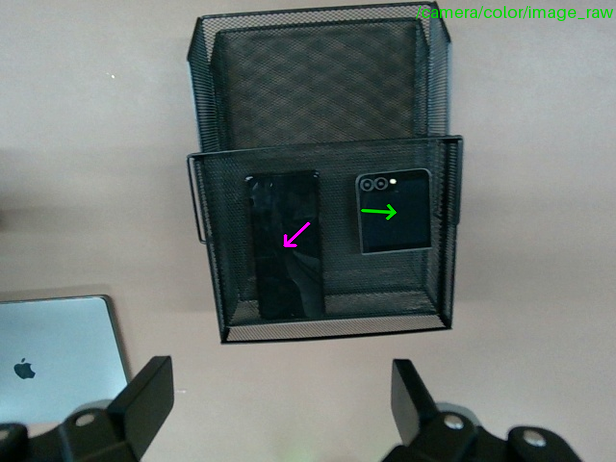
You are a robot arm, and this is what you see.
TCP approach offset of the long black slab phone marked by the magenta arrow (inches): 8.5
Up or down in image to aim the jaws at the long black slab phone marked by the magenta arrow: up
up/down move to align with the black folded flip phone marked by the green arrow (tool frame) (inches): 2.2 up
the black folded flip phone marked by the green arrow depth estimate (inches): 14.4
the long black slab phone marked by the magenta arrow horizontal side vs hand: left
